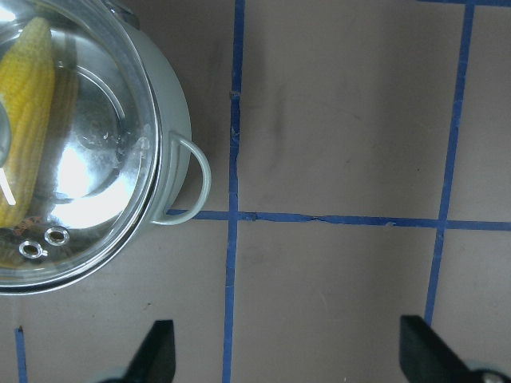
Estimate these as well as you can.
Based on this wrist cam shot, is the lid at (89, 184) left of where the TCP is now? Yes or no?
yes
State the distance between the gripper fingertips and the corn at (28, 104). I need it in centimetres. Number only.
27.4
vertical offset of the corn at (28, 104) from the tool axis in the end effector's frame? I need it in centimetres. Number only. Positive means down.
-11.5
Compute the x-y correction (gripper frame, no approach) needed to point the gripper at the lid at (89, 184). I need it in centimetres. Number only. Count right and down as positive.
[-17.4, -4.5]
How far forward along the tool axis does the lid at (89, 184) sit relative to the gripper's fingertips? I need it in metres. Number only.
0.197
